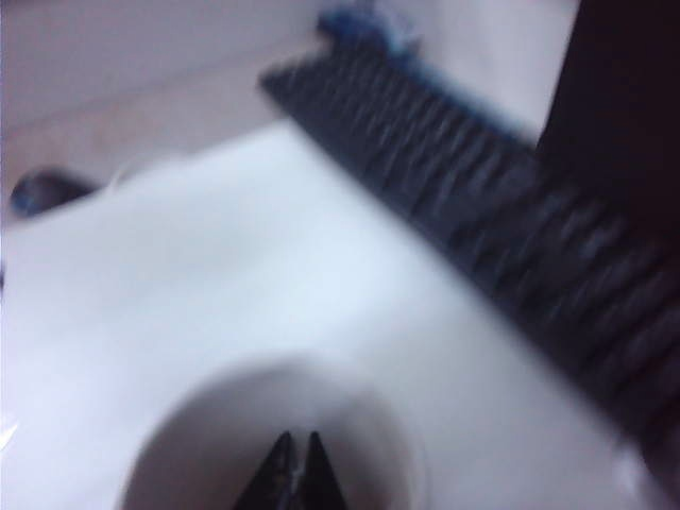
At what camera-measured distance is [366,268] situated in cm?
33.6

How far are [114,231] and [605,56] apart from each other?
34.6cm

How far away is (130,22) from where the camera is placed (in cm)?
55.9

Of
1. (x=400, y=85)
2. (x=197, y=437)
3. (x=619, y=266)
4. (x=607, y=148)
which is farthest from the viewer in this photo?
(x=400, y=85)

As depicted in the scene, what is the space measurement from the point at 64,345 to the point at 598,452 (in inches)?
12.56

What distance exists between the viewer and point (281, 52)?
0.66 m

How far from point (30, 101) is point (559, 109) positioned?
1.868 ft

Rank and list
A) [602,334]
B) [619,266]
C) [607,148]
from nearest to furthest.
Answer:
[607,148], [602,334], [619,266]

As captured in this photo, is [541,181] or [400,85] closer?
[541,181]

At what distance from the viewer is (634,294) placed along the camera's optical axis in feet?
0.90

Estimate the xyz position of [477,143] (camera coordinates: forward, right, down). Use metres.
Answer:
(0.377, 0.102, -0.085)

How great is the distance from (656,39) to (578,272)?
136 mm

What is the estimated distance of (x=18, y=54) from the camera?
20.52 inches

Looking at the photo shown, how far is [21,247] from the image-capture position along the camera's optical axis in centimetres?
37.5

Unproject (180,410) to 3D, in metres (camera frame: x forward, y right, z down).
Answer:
(0.148, -0.050, 0.048)

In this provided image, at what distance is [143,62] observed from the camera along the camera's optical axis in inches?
23.32

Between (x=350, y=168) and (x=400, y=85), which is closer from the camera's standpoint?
(x=350, y=168)

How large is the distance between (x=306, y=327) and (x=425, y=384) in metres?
0.08

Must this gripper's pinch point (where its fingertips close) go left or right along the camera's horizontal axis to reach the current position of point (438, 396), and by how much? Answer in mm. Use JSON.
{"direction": "right", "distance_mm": 61}

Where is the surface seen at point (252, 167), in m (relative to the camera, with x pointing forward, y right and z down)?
(0.419, -0.081, -0.075)

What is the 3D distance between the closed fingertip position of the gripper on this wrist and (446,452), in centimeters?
18.1

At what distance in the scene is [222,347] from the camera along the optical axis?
11.92 inches

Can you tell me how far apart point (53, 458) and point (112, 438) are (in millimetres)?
32

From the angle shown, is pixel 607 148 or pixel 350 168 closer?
pixel 607 148

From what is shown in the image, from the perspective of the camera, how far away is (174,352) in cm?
30.3

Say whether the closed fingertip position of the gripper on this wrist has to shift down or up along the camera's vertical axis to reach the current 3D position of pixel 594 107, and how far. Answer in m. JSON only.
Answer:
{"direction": "up", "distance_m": 0.107}

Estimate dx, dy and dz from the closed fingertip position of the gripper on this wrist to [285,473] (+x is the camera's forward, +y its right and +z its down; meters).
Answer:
(-0.012, -0.002, 0.001)
